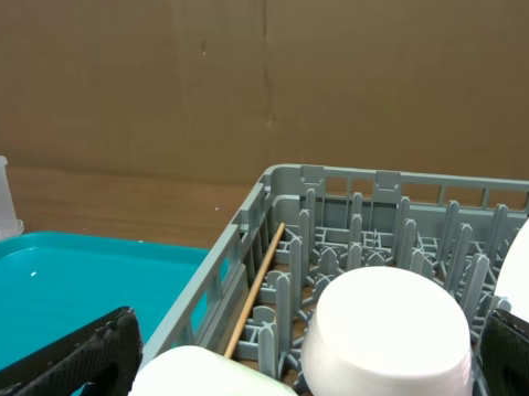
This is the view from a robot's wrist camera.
How far does the chopstick sit to either side of the jaws (m)? No need to be exact. -> left: 0.04
The chopstick: still ahead of the fingertips after they advance 0.22 meters in the direction they face? -> Yep.
